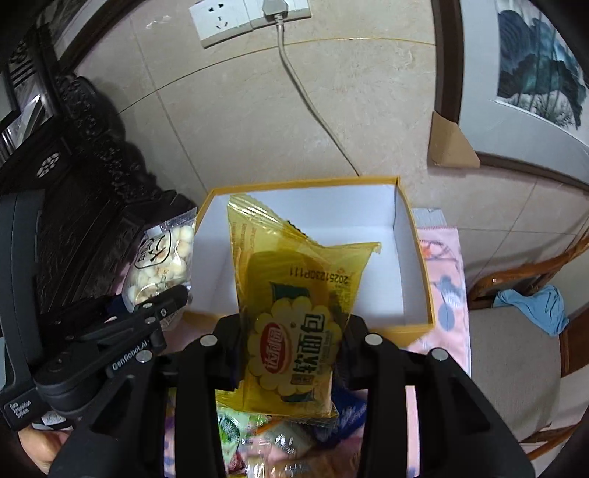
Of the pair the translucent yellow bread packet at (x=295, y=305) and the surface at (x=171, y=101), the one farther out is the surface at (x=171, y=101).
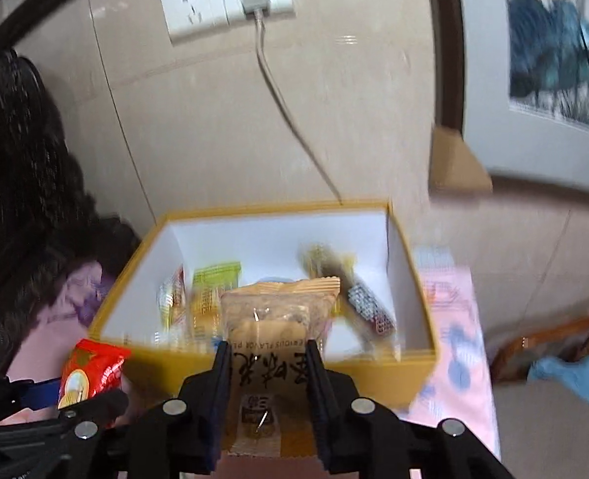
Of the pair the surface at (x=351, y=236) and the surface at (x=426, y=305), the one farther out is the surface at (x=351, y=236).
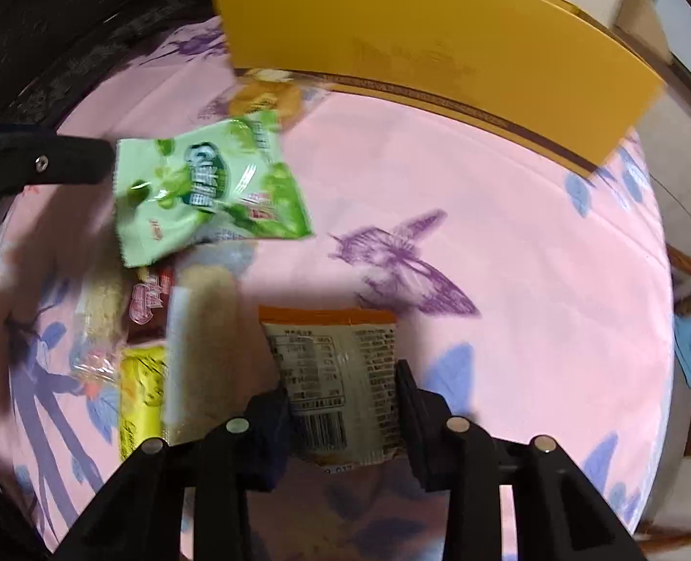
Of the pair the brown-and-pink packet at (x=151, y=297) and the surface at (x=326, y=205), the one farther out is the surface at (x=326, y=205).
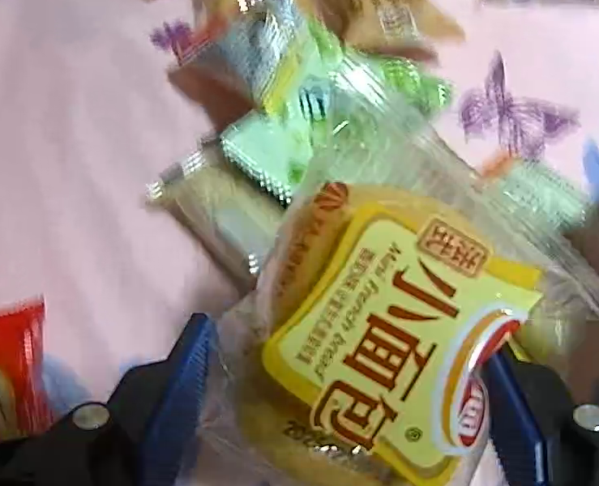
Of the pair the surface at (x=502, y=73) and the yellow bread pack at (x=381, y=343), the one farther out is the surface at (x=502, y=73).
